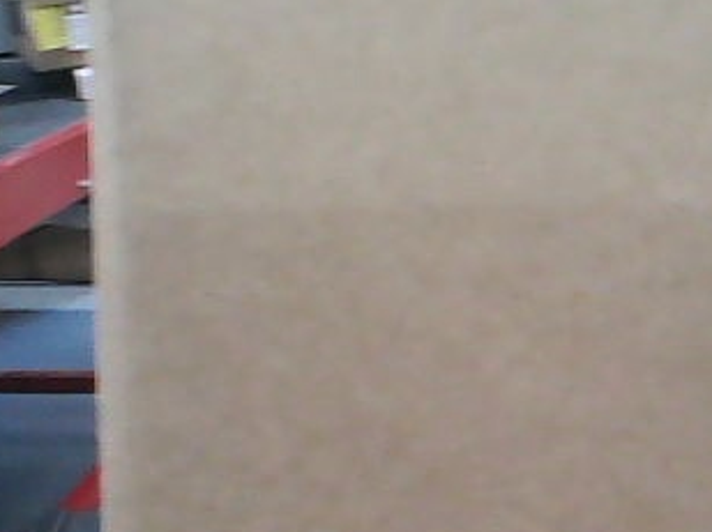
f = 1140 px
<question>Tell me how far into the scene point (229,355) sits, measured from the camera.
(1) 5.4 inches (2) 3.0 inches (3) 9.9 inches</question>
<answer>2</answer>
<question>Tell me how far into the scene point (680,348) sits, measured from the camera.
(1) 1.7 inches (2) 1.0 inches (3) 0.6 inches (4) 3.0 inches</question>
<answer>4</answer>
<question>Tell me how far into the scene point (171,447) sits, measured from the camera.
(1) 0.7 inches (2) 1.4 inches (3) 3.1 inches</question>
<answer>3</answer>
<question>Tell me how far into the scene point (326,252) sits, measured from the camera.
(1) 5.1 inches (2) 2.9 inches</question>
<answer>2</answer>
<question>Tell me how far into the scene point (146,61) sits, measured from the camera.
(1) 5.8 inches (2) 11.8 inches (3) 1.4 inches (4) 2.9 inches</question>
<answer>4</answer>
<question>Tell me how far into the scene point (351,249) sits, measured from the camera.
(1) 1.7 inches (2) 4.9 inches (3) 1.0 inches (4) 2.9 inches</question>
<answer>4</answer>
